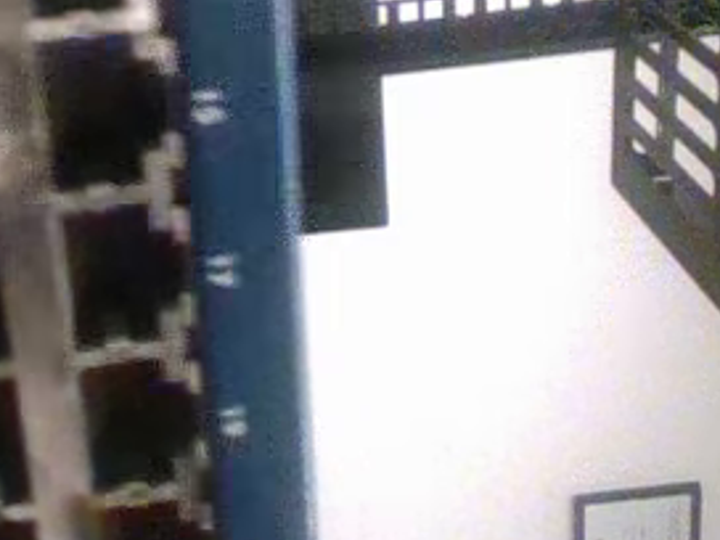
### how far away is point [660, 353] from the camera in this shot
[A] 242.2 inches
[B] 66.8 inches
[C] 461.1 inches
[D] 127.2 inches
D

### how far away is point [483, 438] from the camera in this shot
[A] 128.0 inches
[B] 252.8 inches
A

### how far away is point [567, 385] from the camera in this shot
[A] 60.6 inches
[B] 126.7 inches
[C] 28.9 inches
[D] 265.2 inches
B

### how far away is point [25, 491] from the camera in this shot
[A] 5.3 inches
[B] 3.1 inches
[C] 15.9 inches
[D] 9.2 inches
A

### how far away is point [75, 501] from the camera in this shot
[A] 5.3 inches
[B] 16.2 inches
[C] 9.3 inches
[D] 28.4 inches
A

